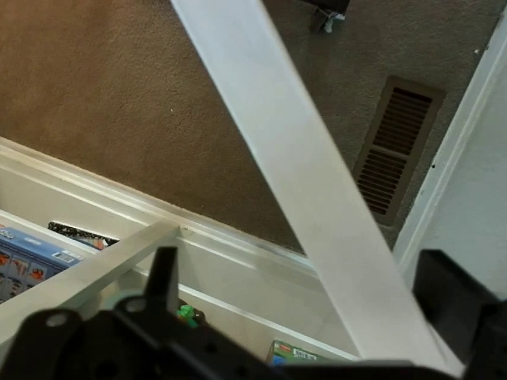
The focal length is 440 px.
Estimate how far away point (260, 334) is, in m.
0.756
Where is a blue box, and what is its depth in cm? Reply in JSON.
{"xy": [9, 259], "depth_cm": 74.4}
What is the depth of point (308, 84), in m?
1.071
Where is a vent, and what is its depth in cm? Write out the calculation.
Pixel: (409, 103)
Opposite edges: (365, 139), (418, 160)
Apparent size = sqrt((418 - 365)^2 + (160 - 139)^2) = 57 px
Physical size: about 13.5 cm
Depth = focal length * physical size / apparent size = 440 * 13.5 / 57 = 104.2 cm
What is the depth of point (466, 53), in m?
1.007
